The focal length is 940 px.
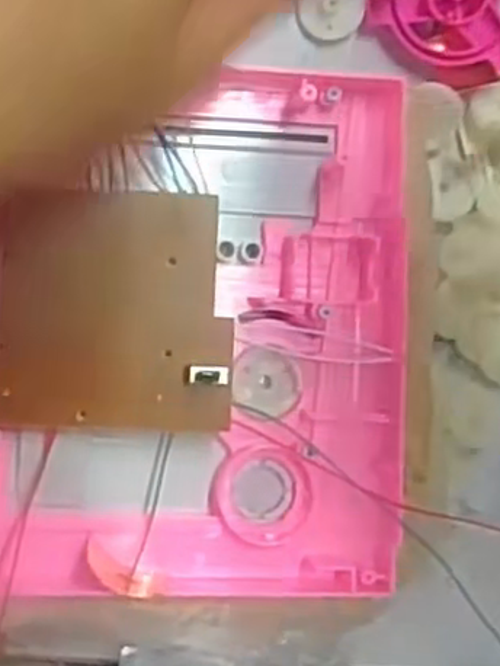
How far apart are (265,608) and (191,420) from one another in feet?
0.208

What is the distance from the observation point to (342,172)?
30.6cm

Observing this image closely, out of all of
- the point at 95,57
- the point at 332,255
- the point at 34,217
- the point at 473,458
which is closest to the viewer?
the point at 95,57

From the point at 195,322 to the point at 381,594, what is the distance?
0.335 feet

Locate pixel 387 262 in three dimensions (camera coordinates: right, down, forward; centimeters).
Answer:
(4.4, -2.3, 31.0)

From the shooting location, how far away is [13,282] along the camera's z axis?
27.7 centimetres

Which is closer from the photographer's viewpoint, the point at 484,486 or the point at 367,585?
the point at 367,585

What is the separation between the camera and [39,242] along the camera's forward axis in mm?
278

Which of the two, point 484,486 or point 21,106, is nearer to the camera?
point 21,106

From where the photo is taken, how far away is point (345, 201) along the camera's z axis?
310 mm

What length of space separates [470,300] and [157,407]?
0.128m

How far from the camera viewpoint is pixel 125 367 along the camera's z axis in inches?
11.28

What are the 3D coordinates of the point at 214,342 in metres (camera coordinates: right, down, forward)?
(-0.011, 0.003, 0.290)

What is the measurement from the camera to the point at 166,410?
0.288 m

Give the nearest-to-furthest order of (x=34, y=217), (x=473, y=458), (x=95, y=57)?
(x=95, y=57) → (x=34, y=217) → (x=473, y=458)

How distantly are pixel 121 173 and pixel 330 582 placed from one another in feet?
0.474

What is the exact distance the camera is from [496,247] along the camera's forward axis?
341 mm

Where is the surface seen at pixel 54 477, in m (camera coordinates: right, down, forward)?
(-0.063, 0.046, 0.298)

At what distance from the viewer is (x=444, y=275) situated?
1.121ft

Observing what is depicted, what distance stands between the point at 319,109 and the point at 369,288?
0.060 metres

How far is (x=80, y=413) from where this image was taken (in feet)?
0.930

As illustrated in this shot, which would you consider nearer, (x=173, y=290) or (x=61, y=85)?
(x=61, y=85)
